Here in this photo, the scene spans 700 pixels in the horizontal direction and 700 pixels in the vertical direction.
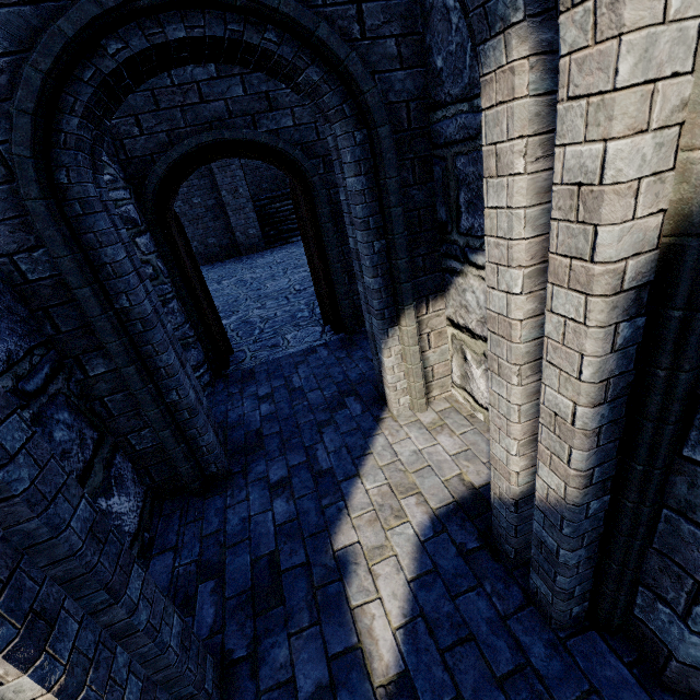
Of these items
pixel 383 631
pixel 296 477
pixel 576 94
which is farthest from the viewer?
pixel 296 477

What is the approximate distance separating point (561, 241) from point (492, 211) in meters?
0.35

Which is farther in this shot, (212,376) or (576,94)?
(212,376)

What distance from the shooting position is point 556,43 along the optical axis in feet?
3.26

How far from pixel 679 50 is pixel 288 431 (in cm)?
351

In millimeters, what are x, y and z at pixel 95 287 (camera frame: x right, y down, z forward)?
(-1639, -405, 2256)

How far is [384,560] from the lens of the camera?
7.42 ft

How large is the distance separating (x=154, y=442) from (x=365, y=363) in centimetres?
253

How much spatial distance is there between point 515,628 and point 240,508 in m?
2.06

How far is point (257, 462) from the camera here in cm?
332

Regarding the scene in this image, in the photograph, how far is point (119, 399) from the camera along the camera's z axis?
2656 mm

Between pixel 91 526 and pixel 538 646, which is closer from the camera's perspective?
pixel 91 526

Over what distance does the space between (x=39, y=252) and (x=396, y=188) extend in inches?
92.7

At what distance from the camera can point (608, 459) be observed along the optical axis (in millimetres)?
1270

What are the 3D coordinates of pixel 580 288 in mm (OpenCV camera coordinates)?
(660, -177, 1004)

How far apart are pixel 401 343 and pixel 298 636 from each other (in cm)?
220

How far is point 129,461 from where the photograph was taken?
2.87m

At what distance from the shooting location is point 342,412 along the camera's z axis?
3.72 meters

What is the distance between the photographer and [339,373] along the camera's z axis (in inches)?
175

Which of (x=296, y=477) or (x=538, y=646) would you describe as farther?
(x=296, y=477)

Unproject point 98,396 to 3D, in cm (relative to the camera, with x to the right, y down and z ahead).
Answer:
(-187, 35, 260)

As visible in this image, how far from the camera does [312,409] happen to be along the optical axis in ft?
12.8

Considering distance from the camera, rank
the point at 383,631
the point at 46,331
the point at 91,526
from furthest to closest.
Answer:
the point at 46,331
the point at 383,631
the point at 91,526
